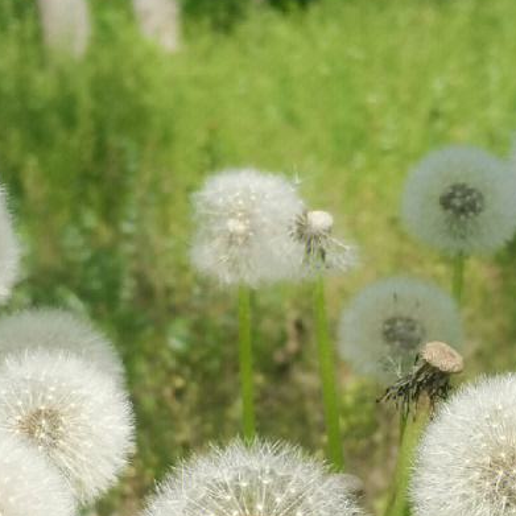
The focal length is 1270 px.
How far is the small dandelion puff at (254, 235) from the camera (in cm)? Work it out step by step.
Edge pixels: (248, 167), (248, 288)
Real span ≈ 3.7 cm
Span in the image = 288 − 167 = 121 px
Distance from the camera = focal length × real span / span in the image = 1270 × 3.7 / 121 = 38.8 cm
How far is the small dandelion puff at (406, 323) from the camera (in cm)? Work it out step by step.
Edge pixels: (337, 330), (461, 330)
Real span ≈ 3.9 cm
Span in the image = 461 − 337 = 124 px
Distance from the camera = focal length × real span / span in the image = 1270 × 3.9 / 124 = 39.9 cm
